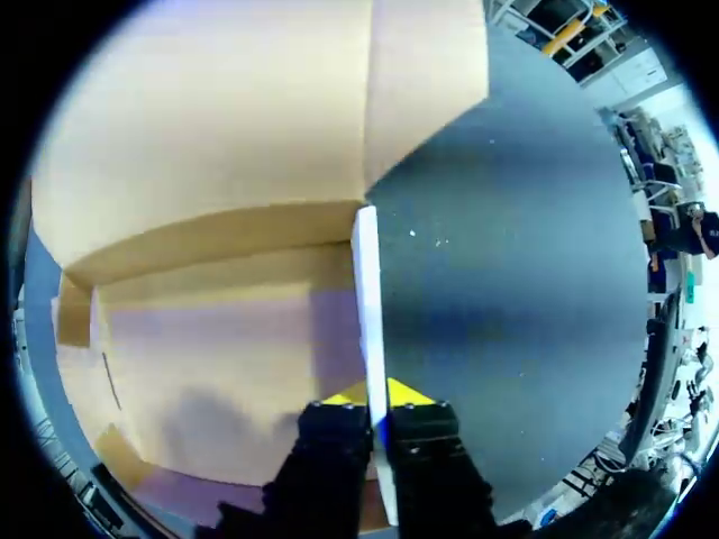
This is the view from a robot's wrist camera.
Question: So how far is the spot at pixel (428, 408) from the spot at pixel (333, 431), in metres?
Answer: 0.034m.

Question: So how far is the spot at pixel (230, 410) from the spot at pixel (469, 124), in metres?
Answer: 0.229m.

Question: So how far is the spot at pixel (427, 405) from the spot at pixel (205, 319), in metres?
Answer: 0.114m.

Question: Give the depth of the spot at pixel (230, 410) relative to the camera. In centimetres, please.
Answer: 9.6cm.

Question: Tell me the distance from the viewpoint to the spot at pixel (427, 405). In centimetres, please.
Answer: 7.6cm.

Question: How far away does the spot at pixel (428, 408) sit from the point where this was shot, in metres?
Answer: 0.075m.

